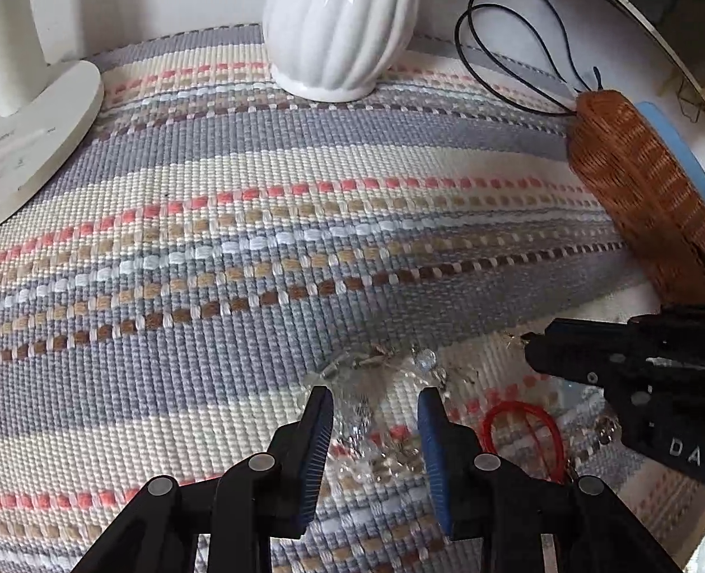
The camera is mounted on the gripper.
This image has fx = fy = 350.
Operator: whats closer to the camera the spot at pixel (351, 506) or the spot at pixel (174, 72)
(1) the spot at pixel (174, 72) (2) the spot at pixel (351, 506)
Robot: (2)
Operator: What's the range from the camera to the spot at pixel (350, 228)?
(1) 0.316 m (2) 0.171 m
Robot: (2)
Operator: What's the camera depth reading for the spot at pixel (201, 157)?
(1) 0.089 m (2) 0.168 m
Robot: (2)
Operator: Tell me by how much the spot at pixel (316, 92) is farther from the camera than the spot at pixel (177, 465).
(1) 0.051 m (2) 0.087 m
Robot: (2)
